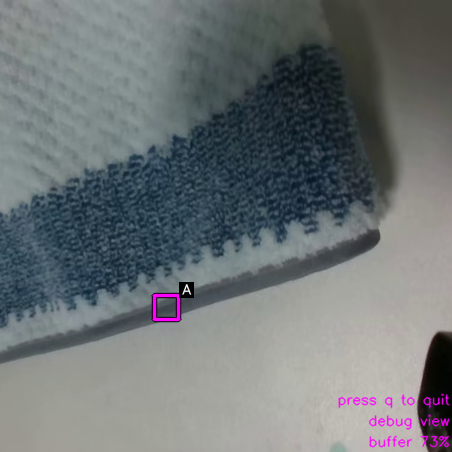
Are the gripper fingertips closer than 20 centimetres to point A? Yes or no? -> Yes
